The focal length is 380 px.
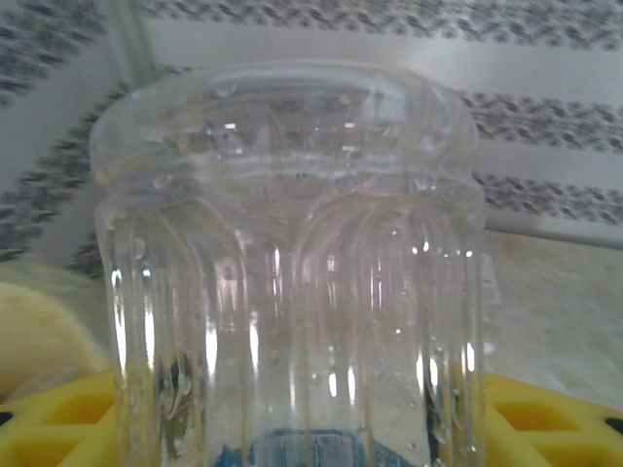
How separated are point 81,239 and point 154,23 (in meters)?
0.32

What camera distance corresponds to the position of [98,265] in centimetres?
56.3

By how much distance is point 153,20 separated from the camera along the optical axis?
523mm

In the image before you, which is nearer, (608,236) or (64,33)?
(64,33)

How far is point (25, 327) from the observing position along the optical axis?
0.28 metres

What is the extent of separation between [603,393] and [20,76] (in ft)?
2.54

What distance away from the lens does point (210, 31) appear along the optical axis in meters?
0.52

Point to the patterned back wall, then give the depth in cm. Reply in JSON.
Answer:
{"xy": [545, 29], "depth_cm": 43.7}

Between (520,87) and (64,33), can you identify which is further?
(520,87)

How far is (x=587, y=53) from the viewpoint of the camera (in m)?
0.45

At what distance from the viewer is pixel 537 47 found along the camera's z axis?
45.2 centimetres

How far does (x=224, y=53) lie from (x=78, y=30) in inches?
7.05

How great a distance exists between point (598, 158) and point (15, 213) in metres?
0.75

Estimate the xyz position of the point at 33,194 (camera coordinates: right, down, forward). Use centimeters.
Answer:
(-30.9, -4.9, 43.2)

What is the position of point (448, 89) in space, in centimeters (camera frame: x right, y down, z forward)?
(19.3, -19.9, 51.2)

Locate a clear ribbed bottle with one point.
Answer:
(292, 272)

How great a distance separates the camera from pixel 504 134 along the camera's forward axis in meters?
0.55

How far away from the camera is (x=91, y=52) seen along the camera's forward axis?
0.48 meters

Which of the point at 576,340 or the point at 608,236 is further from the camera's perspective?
the point at 608,236
